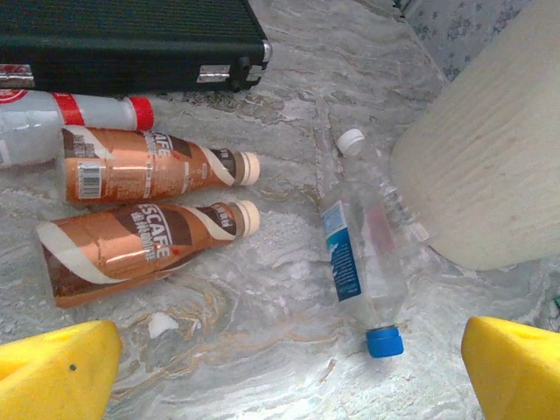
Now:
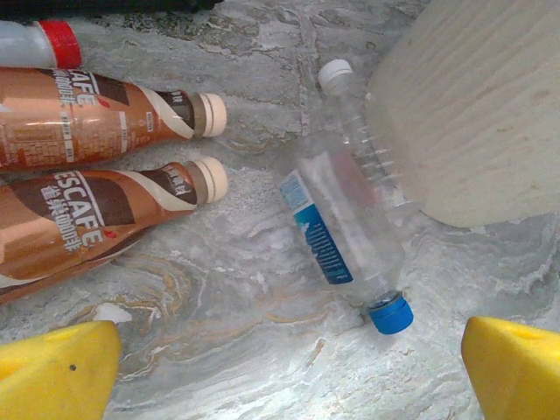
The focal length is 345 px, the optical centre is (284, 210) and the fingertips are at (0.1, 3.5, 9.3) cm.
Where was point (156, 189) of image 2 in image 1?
[208, 221]
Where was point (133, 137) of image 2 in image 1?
[191, 182]
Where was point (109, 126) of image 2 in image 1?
[177, 172]
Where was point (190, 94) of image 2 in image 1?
[233, 151]
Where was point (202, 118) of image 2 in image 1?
[241, 170]
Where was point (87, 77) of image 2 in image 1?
[164, 137]
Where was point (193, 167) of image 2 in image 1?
[235, 206]
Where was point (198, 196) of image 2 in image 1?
[237, 229]
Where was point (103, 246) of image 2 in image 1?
[169, 260]
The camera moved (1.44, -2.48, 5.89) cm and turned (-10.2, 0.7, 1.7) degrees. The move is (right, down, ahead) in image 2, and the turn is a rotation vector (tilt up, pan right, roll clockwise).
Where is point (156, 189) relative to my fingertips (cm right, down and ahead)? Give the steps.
In image 1: (208, 221)
Lens distortion: small
With the camera's turn undone = (208, 221) rotated by (10.2, -0.7, -1.7) degrees = (202, 162)
Parallax in x = 202 - 156 = 46 px
Pixels from centre = 202 - 284 = -82 px
Depth = (focal length · move right - pixels from centre · move ahead) / parallax = (345 · 1.44 - (-82) · 5.89) / 46 = (496.8 - (-482.98)) / 46 = 979.78 / 46 = 21.3 cm
Right of the camera = (x - centre x) · depth / focal length = (156 - 284) · 21.3 / 345 = -7.9 cm
Down from the camera = (y - centre y) · depth / focal length = (189 - 210) · 21.3 / 345 = -1.3 cm
Offset = (right, down, depth) - fingertips = (-7.9, -1.3, 21.3) - (0.1, 3.5, 9.3) = (-8.0, -4.8, 12.0) cm
Between the fingers? no
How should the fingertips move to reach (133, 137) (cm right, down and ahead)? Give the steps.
In image 1: (191, 182)
Lens distortion: small
With the camera's turn undone = (191, 182) rotated by (10.2, -0.7, -1.7) degrees = (182, 121)
Parallax in x = 182 - 133 = 49 px
Pixels from centre = 182 - 284 = -102 px
Depth = (focal length · move right - pixels from centre · move ahead) / parallax = (345 · 1.44 - (-102) · 5.89) / 49 = (496.8 - (-600.78)) / 49 = 1097.58 / 49 = 22.4 cm
Right of the camera = (x - centre x) · depth / focal length = (133 - 284) · 22.4 / 345 = -9.8 cm
Down from the camera = (y - centre y) · depth / focal length = (137 - 210) · 22.4 / 345 = -4.7 cm
Offset = (right, down, depth) - fingertips = (-9.8, -4.7, 22.4) - (0.1, 3.5, 9.3) = (-9.9, -8.2, 13.1) cm
Between the fingers? no
